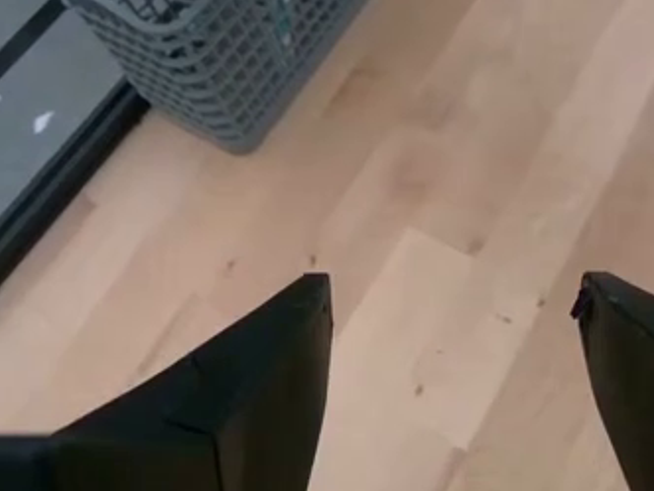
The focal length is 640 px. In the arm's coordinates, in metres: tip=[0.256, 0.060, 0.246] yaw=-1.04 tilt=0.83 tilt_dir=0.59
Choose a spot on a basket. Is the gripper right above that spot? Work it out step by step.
Basket: pixel (221, 44)
Where the gripper would land: (455, 454)
Error right in the picture ≈ -0.116 m
Error up in the picture ≈ 0.192 m
Picture right, in the arm's axes = (cos(yaw), sin(yaw)) = (cos(-1.04), sin(-1.04)) = (0.506, -0.862)
Picture up, in the arm's axes = (-sin(yaw), cos(yaw)) = (0.862, 0.506)
Move = error right · picture right + error up · picture up = -0.116 · (0.506, -0.862) + 0.192 · (0.862, 0.506) = (0.107, 0.197) m
Goal = tip + move = (0.256, 0.060) + (0.107, 0.197) = (0.363, 0.257) m
Distance to move = √(0.107² + 0.197²) = 0.224 m
Lined up (within 0.02 m)? 0.224 ≥ 0.02, so no
